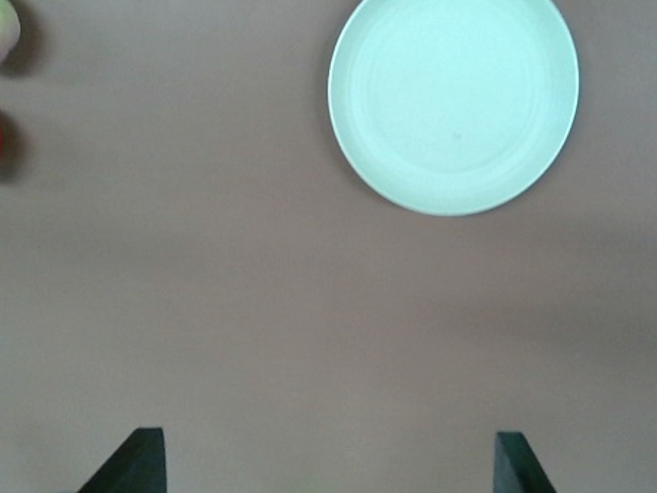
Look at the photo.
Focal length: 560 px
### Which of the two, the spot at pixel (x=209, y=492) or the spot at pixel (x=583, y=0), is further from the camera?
I think the spot at pixel (x=209, y=492).

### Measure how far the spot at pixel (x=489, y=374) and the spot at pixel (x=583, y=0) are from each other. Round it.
They're about 37 cm apart.

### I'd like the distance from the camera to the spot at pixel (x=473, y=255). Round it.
It's about 55 cm away.

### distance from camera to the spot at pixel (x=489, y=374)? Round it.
Estimated at 58 cm.

